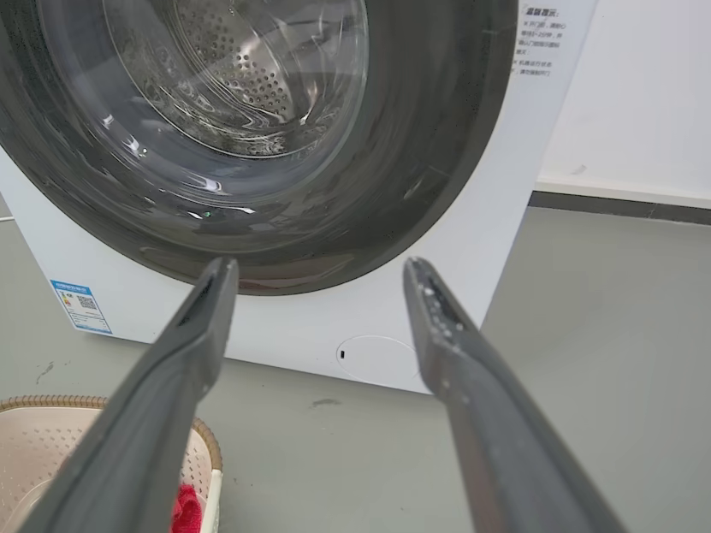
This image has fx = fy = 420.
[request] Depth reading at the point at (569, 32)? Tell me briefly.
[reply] About 302 mm.
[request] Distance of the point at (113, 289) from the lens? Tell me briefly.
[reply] Somewhere near 572 mm.
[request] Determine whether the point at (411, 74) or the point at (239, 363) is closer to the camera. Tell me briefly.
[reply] Going with the point at (411, 74).
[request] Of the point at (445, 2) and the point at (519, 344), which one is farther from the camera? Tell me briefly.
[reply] Farther: the point at (519, 344)
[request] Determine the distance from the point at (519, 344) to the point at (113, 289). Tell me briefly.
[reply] Roughly 654 mm in a straight line.
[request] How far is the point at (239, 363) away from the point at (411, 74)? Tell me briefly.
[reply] Best guess: 532 mm.
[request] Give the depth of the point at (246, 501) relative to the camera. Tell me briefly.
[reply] Roughly 524 mm.
